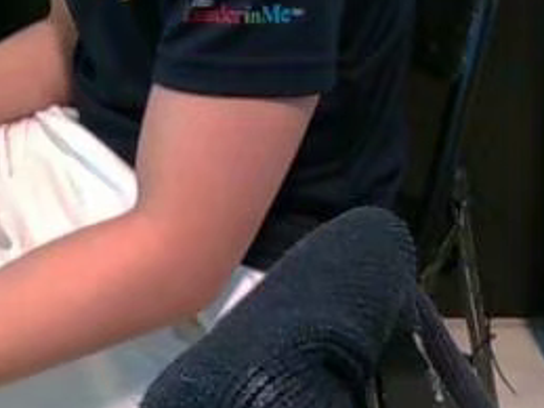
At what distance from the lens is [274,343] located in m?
0.07

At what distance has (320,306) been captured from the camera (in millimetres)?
81

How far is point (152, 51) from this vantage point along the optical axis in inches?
23.22

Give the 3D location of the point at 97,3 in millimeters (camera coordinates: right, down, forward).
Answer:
(-126, -146, 615)

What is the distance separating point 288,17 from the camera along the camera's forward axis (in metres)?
0.48

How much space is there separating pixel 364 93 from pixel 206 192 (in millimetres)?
159

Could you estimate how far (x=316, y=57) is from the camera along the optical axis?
0.50 m

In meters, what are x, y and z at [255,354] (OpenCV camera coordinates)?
(-0.001, 0.013, 0.073)

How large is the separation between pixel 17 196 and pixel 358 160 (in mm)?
281

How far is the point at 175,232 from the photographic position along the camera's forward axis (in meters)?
0.51

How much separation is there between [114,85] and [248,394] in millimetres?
613

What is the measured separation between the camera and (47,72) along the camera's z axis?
0.77m

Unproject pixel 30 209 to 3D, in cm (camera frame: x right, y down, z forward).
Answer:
(-19.8, 0.4, 69.1)

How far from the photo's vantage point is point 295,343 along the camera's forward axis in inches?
2.95

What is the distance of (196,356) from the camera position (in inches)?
3.00
